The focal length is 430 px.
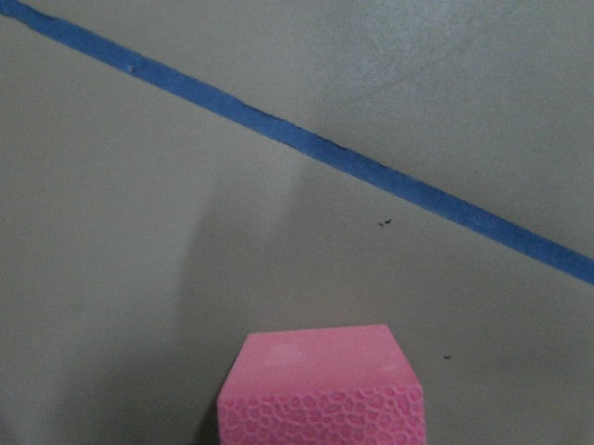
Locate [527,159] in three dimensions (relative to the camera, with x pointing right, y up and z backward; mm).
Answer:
(98, 26, -183)

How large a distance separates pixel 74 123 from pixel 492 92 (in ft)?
0.593

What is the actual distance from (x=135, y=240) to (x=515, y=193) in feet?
0.544

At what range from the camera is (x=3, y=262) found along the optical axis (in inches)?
7.48

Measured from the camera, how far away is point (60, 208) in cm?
18.9

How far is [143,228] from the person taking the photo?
188mm

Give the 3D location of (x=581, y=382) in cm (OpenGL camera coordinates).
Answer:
(12.3, -7.0, -18.5)

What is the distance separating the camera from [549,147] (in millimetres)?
182

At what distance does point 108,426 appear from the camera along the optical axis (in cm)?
19.1

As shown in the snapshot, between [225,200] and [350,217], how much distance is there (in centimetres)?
5.4

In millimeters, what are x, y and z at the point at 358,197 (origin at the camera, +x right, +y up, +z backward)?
(26, 10, -185)

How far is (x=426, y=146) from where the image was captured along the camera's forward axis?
0.184 metres

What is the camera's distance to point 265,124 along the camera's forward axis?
18.5 centimetres

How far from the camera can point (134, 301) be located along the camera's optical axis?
18.9 cm

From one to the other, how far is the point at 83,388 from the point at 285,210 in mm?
120

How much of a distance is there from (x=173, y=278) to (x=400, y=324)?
0.332 feet

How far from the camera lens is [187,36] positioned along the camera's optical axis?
185 millimetres

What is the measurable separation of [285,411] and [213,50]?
5.75 inches
